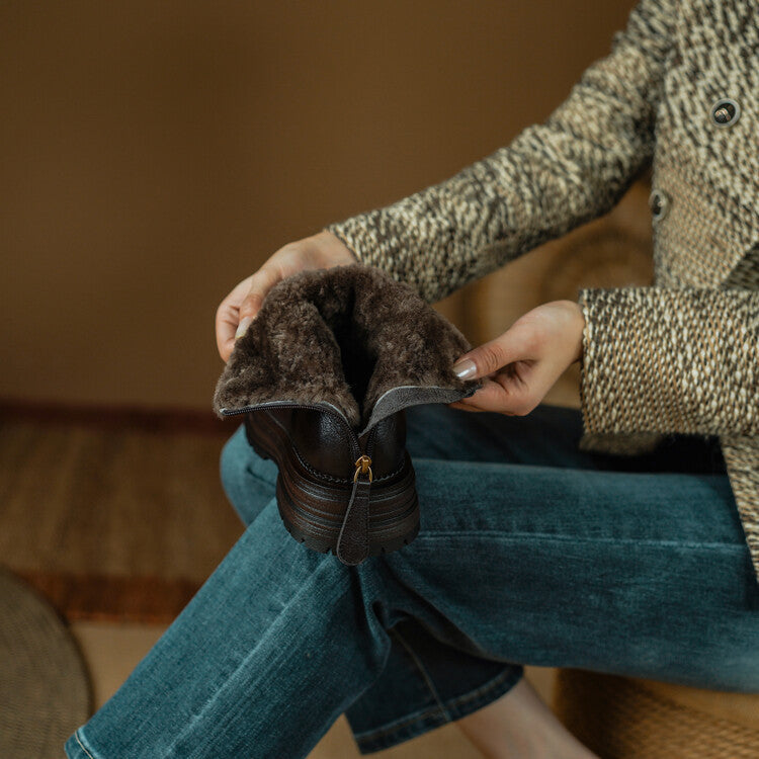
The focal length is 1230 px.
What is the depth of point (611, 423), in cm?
97.5
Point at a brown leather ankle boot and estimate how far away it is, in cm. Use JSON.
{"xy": [341, 402], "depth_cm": 80.2}
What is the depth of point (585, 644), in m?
0.947
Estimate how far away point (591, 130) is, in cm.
113.7
